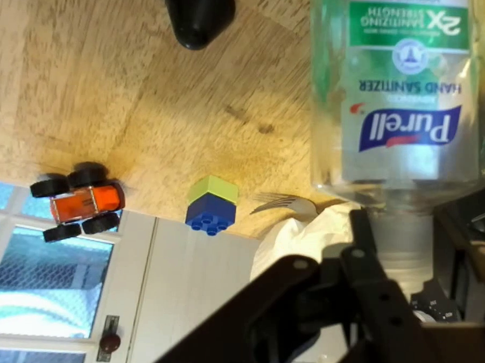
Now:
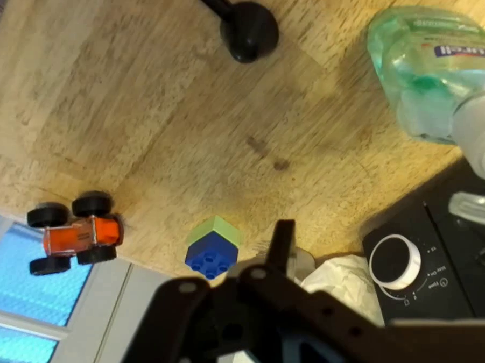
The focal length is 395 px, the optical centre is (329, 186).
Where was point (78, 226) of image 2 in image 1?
[81, 193]
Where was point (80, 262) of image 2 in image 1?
[86, 231]
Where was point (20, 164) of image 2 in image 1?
[8, 144]
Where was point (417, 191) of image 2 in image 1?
hidden
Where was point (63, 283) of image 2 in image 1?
hidden
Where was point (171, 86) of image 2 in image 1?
[131, 64]
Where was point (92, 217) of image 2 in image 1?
[89, 188]
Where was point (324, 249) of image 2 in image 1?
[324, 196]
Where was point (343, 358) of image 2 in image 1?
on the gripper
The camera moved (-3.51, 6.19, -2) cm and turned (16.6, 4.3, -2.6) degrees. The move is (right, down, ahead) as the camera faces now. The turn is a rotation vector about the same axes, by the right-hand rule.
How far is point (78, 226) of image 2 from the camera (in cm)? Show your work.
Same point in image 1: (81, 193)
Lens distortion: small
Without the rotation = (81, 193) rotated by (-16.6, -4.3, 2.6) degrees = (22, 302)
Shift in y = 302 − 226 = 76 px
Pixels from centre = 302 − 186 = 116 px
Depth = (focal length × move down − pixels from centre × move ahead) / shift = (395 × 6.19 − 116 × (-2)) / 76 = (2445.05 − (-232)) / 76 = 2677.05 / 76 = 35.2 cm
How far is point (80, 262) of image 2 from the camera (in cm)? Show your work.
Same point in image 1: (86, 231)
Lens distortion: small
Without the rotation = (86, 231) rotated by (-16.6, -4.3, 2.6) degrees = (17, 347)
Shift in y = 347 − 262 = 85 px
Pixels from centre = 347 − 186 = 161 px
Depth = (focal length × move down − pixels from centre × move ahead) / shift = (395 × 6.19 − 161 × (-2)) / 85 = (2445.05 − (-322)) / 85 = 2767.05 / 85 = 32.6 cm
